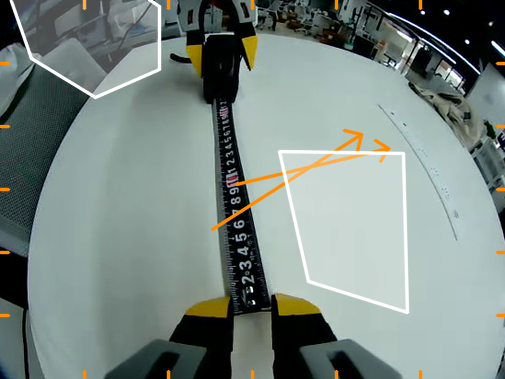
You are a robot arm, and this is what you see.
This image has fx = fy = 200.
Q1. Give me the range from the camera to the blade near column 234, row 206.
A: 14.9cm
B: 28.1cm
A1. A

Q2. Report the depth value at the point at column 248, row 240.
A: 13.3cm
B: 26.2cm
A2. A

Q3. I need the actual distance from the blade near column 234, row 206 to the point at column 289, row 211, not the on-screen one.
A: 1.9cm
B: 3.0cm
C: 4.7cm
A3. C

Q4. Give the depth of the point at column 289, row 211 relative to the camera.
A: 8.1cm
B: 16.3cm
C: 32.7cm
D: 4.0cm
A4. B

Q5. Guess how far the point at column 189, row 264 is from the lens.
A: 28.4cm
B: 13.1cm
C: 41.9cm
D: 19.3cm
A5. B

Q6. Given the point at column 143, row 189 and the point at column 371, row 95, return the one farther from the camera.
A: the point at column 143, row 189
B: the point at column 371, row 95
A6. B

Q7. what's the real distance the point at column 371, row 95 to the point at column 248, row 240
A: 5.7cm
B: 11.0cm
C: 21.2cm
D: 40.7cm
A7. D

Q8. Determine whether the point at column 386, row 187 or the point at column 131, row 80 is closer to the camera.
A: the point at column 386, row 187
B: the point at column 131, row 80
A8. A

